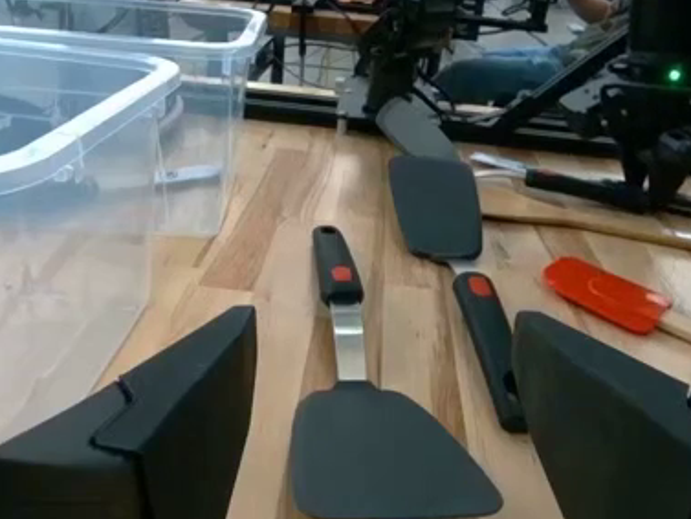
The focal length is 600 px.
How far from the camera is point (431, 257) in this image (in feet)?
1.55

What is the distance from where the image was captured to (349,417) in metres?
0.29

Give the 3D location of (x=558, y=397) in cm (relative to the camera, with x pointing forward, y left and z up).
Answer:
(9.0, -3.2, -2.1)

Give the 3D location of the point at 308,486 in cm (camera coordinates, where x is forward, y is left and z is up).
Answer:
(22.6, 1.4, -8.6)

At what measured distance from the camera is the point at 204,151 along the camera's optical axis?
0.44 m

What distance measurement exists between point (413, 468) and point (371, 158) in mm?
464

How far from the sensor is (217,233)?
0.48m

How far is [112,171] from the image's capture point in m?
0.29

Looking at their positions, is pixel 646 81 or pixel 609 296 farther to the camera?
pixel 646 81

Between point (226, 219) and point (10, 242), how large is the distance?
0.939ft

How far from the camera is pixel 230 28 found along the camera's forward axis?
546mm

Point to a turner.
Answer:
(380, 448)

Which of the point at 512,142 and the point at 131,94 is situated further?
the point at 512,142

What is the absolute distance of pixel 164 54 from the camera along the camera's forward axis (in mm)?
376

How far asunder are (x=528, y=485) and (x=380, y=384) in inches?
3.72

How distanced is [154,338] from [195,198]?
0.14 m

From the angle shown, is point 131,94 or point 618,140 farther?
point 618,140

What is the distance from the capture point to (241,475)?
0.28m
